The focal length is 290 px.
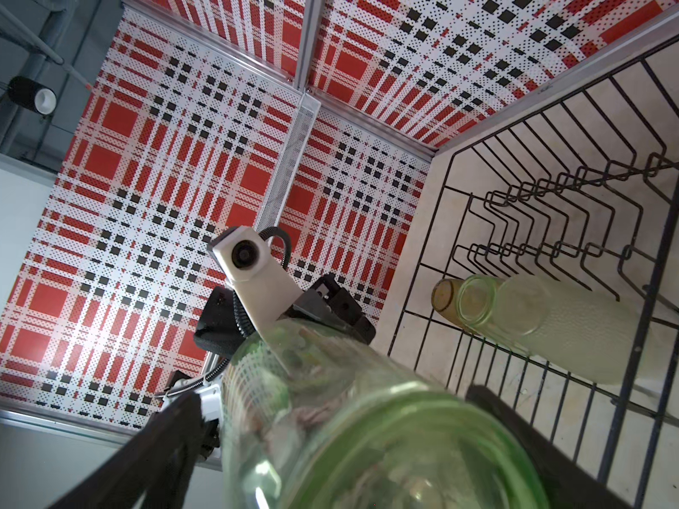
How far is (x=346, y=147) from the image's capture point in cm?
89.7

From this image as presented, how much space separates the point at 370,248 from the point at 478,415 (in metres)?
0.86

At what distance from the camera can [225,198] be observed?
820 millimetres

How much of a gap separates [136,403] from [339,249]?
0.70 metres

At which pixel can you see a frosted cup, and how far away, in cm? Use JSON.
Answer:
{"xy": [573, 325], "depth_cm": 24.4}

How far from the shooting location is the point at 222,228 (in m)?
0.82

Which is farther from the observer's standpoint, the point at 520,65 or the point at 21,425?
the point at 21,425

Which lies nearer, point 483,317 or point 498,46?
point 483,317

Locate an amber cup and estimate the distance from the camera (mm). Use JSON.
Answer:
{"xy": [442, 299], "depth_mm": 438}

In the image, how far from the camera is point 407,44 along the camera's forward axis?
1.949ft

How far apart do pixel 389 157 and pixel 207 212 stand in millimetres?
588

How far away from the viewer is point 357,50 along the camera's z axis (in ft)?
2.12

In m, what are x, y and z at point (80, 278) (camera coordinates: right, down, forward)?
(-0.687, 0.059, 0.740)

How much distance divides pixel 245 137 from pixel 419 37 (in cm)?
51.5

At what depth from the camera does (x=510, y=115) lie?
64.0 centimetres

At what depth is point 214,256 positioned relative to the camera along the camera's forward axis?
0.21 m

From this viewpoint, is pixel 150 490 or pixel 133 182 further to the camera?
pixel 133 182

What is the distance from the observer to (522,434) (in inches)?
2.85

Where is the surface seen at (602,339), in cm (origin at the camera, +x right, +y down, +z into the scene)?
(22.2, 6.8, 24.8)
